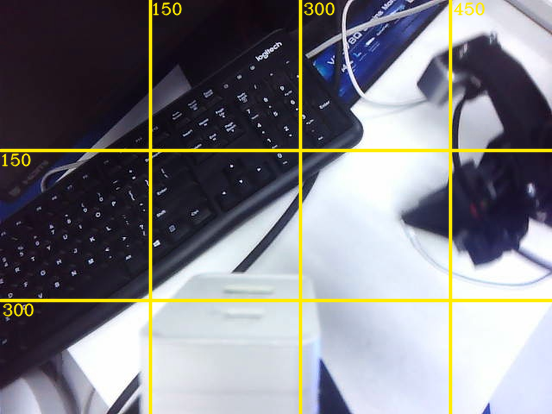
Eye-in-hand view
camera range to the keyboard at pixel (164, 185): 0.370 m
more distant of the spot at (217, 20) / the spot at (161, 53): the spot at (217, 20)
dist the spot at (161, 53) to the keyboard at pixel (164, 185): 0.128 m
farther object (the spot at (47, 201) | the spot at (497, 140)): the spot at (47, 201)
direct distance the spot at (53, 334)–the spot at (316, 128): 0.299 m
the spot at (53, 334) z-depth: 0.351 m
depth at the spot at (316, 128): 0.354 m
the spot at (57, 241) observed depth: 0.377 m
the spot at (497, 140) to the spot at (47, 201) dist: 0.405 m
